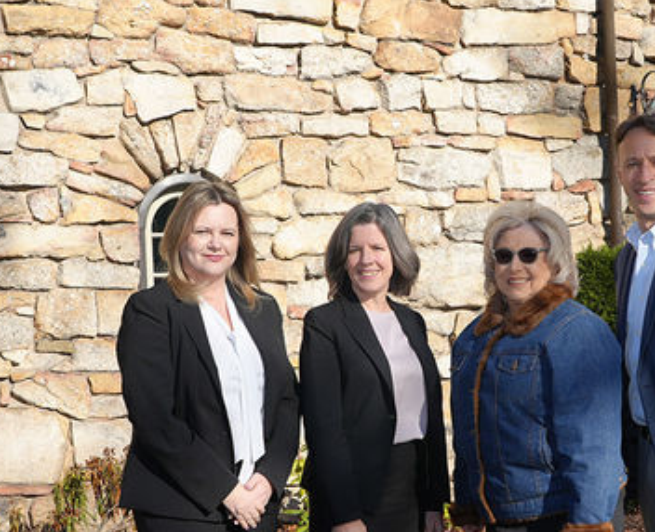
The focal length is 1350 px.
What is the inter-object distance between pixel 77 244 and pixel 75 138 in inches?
24.2

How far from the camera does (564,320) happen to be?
3.87m

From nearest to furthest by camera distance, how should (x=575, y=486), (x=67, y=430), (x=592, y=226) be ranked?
(x=575, y=486) → (x=67, y=430) → (x=592, y=226)

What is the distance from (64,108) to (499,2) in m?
3.11

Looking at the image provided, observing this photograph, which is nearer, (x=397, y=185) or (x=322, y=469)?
(x=322, y=469)

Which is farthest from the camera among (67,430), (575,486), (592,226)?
(592,226)

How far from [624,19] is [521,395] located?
21.2 feet

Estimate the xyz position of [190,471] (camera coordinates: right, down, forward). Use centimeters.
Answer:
(-39, 59, 388)

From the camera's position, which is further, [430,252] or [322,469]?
[430,252]

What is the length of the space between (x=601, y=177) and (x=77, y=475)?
424cm

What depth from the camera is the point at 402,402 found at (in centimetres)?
417

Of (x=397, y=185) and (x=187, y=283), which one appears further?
(x=397, y=185)

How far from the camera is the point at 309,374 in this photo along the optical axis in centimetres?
412

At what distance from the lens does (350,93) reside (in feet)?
28.8

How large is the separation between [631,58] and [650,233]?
5991mm

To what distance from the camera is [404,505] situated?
4135 mm

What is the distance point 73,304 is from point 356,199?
1961 millimetres

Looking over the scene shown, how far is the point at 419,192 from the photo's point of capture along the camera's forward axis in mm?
8976

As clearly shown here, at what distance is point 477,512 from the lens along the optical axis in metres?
4.01

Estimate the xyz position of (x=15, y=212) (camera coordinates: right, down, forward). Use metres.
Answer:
(-1.76, -0.29, 7.88)

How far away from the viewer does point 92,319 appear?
802cm

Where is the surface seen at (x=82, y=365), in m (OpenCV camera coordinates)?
(-1.41, 0.58, 7.97)

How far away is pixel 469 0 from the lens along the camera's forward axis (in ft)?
30.2
